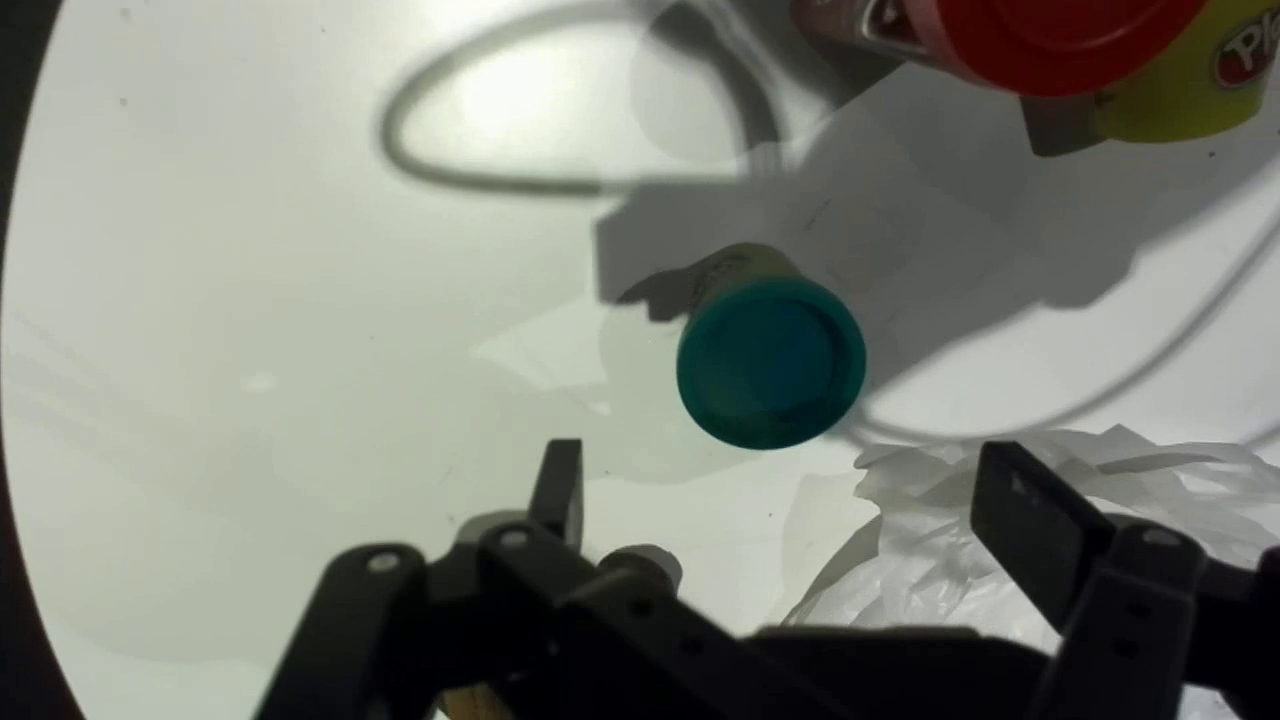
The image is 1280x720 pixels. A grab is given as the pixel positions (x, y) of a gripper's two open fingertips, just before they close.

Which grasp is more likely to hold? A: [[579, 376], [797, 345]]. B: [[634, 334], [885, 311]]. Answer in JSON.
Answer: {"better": "B", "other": "finger_hits_object"}

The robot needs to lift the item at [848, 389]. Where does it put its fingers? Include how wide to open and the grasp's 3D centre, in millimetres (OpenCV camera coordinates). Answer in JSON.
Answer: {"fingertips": [[642, 363], [878, 287]], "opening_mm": 74, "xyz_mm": [35, -11, 221]}

